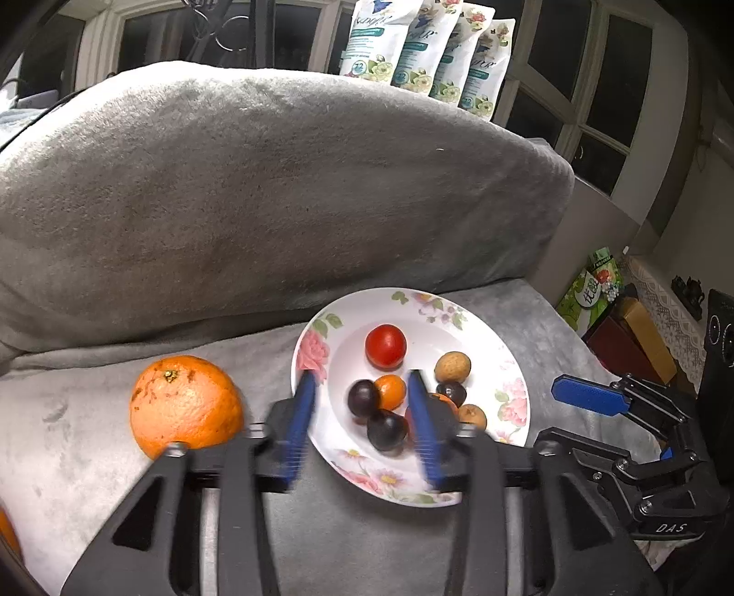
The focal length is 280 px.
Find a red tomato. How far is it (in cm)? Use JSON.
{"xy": [386, 344], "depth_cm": 20.4}
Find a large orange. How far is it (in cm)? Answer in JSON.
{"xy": [187, 400], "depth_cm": 11.7}
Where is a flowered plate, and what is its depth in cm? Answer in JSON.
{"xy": [436, 325], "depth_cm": 24.3}
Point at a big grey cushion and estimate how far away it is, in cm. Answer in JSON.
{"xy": [179, 195], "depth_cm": 11.8}
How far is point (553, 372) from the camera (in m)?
0.247
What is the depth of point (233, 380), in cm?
18.5
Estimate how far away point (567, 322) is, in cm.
60.5
